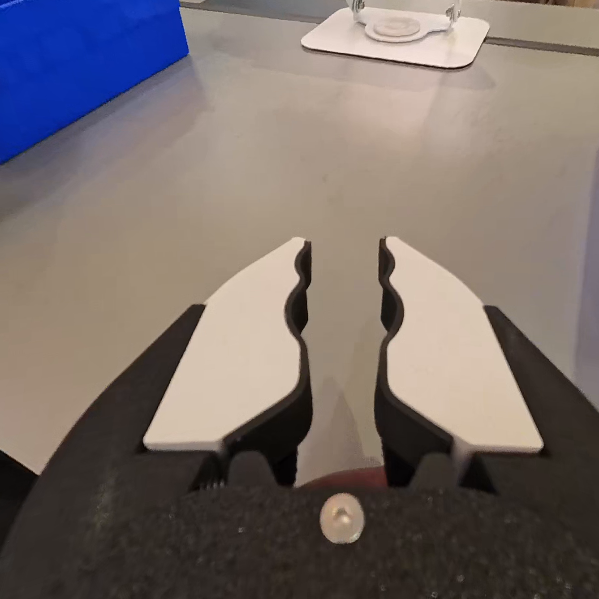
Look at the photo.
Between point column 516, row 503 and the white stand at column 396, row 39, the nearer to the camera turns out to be point column 516, row 503.
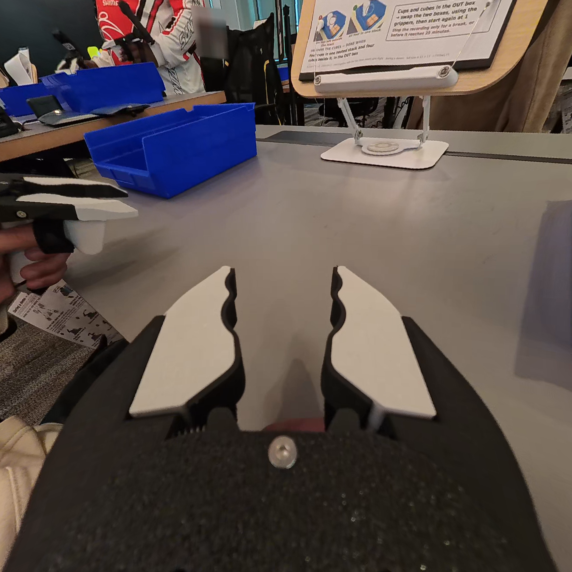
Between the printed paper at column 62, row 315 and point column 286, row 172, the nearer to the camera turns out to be point column 286, row 172.
